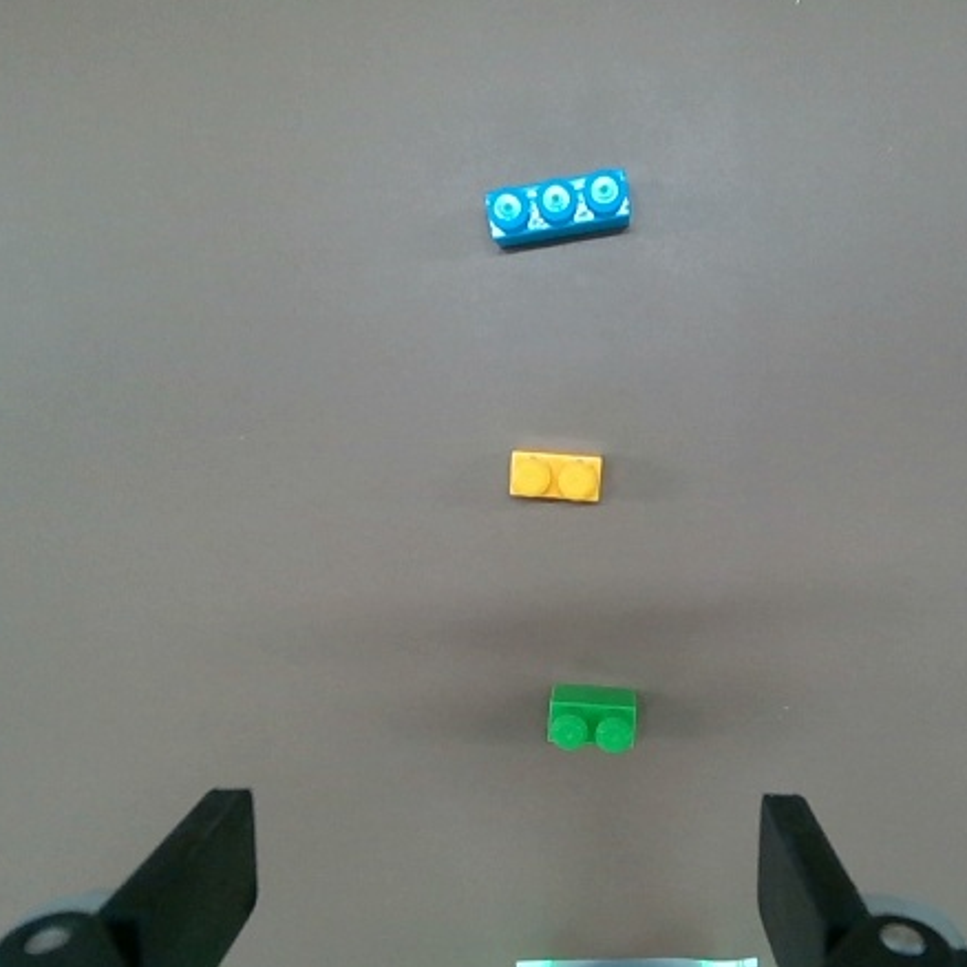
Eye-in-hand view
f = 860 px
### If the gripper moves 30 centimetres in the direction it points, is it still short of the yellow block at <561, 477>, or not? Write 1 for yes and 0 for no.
1

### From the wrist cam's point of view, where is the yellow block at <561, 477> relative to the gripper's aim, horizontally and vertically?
Right by 0.7 centimetres and up by 3.2 centimetres.

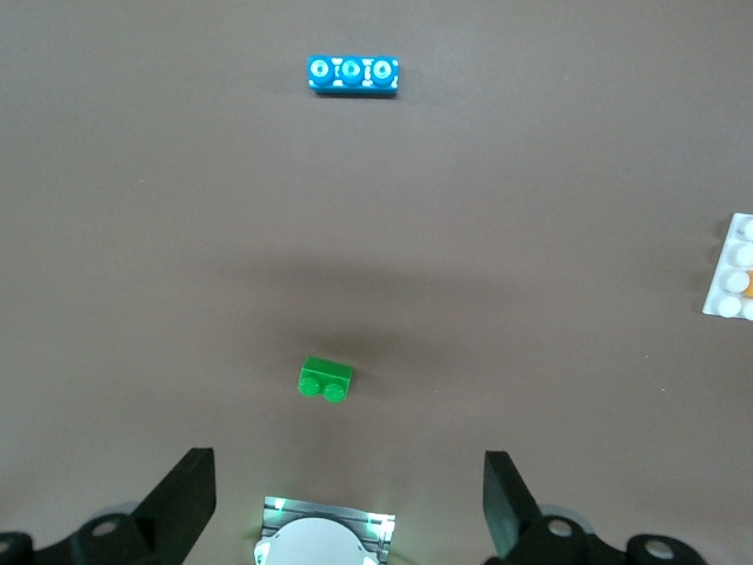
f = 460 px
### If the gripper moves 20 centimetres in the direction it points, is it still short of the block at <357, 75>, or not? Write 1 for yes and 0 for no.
1

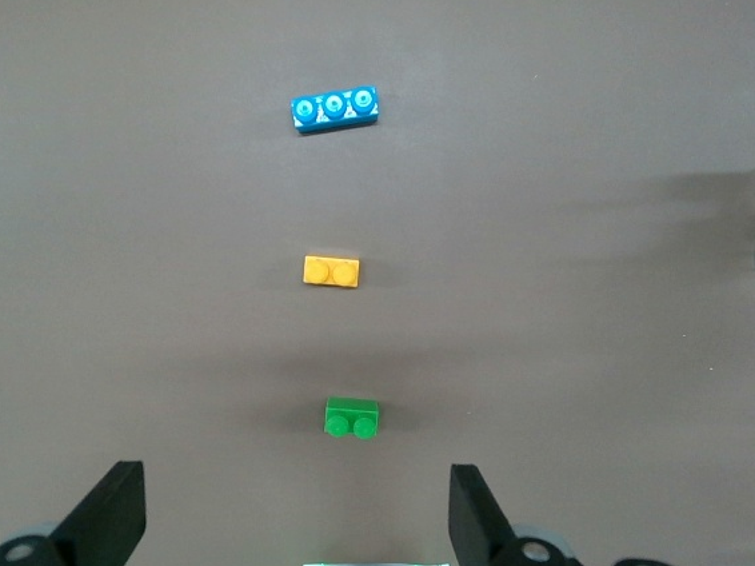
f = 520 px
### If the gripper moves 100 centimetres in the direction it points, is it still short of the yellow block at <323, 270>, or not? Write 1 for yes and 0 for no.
0

